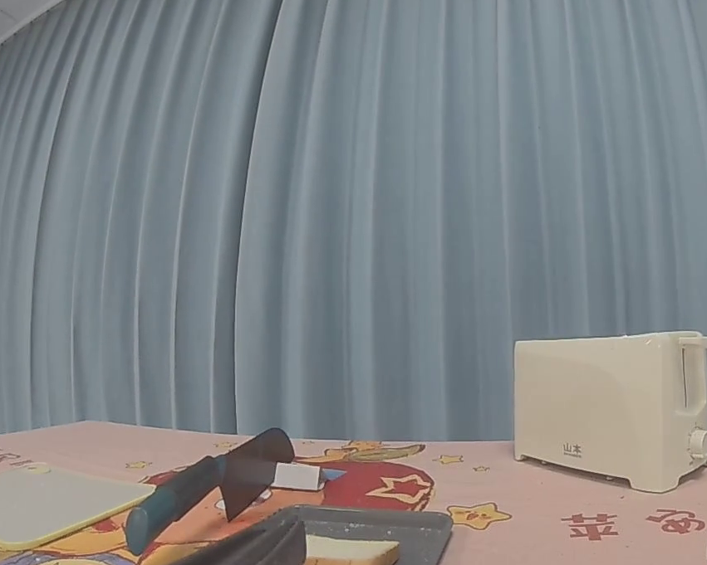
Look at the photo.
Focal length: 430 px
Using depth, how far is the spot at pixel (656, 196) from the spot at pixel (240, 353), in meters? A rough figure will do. approx. 1.28 m
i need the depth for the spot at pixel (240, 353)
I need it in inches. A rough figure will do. approx. 52 in
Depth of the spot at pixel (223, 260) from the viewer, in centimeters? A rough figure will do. approx. 141 cm
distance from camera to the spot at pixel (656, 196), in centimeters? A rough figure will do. approx. 96 cm
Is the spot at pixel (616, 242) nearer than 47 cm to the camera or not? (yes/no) no
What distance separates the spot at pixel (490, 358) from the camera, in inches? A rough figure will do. approx. 42 in
